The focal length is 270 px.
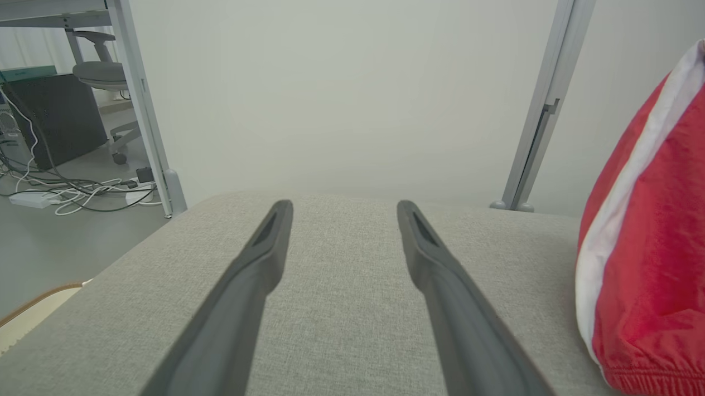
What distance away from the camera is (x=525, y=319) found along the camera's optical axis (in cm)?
23.3

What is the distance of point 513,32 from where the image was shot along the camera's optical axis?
1.727 ft

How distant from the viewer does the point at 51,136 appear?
1313 mm

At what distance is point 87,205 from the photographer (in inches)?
41.97

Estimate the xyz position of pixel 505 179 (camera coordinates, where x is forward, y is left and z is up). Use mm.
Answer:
(667, -377, 46)

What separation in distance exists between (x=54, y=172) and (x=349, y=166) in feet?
5.264

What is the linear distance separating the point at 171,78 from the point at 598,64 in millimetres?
984

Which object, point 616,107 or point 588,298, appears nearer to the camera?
point 588,298

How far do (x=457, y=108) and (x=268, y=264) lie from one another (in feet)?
2.076

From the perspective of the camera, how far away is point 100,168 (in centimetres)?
136.8

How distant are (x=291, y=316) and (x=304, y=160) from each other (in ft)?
1.785

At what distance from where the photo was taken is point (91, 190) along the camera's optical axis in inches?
45.52

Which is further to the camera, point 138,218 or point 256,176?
point 138,218

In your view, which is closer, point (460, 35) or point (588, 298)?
point (588, 298)

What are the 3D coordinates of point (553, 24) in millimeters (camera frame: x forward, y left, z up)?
(509, -395, 342)

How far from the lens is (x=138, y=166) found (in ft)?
4.612

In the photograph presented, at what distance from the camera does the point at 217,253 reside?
0.315 meters
